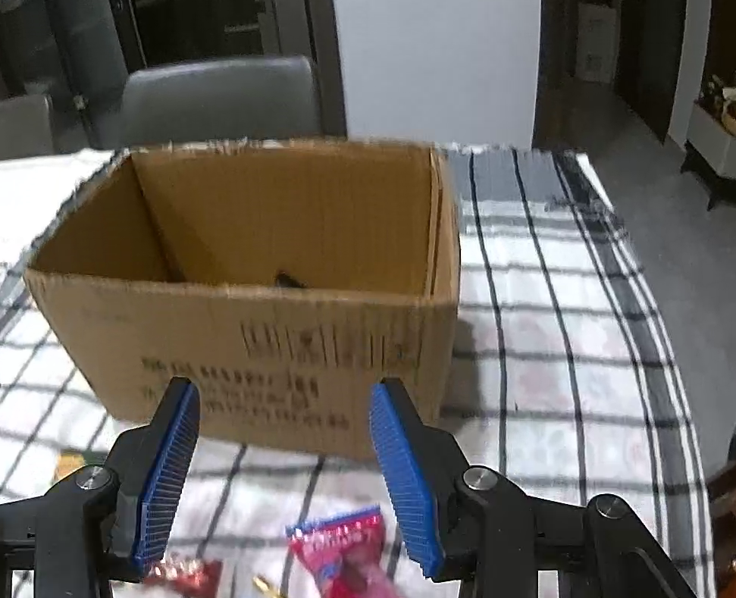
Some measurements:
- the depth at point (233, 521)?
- about 26.5 centimetres
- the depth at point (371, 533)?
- about 24.7 centimetres
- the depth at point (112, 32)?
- about 131.3 centimetres
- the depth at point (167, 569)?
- about 22.1 centimetres
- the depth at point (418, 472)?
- about 8.8 centimetres
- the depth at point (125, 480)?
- about 7.5 centimetres
